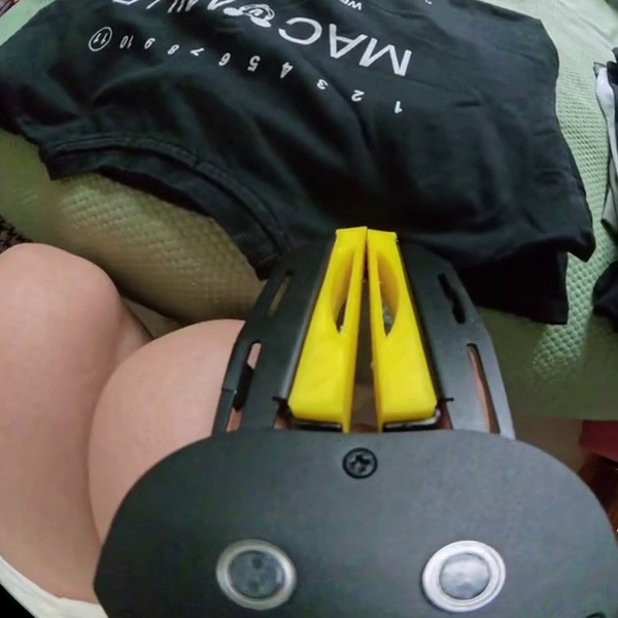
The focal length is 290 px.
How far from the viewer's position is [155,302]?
8.08 inches

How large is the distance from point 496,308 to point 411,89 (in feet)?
0.52

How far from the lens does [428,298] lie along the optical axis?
0.08 meters

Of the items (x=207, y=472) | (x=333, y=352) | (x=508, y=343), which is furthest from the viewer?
(x=508, y=343)

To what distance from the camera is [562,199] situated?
116 mm

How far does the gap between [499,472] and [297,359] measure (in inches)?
2.10

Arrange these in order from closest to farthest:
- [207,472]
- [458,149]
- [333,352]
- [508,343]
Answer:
[207,472], [333,352], [458,149], [508,343]

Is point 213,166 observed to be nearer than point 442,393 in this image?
No

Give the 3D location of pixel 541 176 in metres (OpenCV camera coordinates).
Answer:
(0.144, -0.078, 0.126)

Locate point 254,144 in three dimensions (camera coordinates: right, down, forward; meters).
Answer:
(-0.034, -0.089, 0.144)

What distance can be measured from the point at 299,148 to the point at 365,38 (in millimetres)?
126

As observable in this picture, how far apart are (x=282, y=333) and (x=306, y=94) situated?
147 millimetres

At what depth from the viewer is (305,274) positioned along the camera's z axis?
0.314 ft

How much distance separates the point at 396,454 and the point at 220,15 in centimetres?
27.7

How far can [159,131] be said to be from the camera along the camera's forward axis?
146 mm

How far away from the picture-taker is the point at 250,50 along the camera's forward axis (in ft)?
0.47

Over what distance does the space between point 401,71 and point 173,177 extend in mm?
171

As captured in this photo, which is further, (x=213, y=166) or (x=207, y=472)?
(x=213, y=166)

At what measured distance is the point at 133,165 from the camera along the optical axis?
14.7 centimetres

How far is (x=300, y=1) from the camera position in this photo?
0.507ft

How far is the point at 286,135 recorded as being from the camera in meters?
0.14

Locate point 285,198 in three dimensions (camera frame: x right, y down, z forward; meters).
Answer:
(-0.014, -0.058, 0.147)

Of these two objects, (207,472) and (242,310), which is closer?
(207,472)
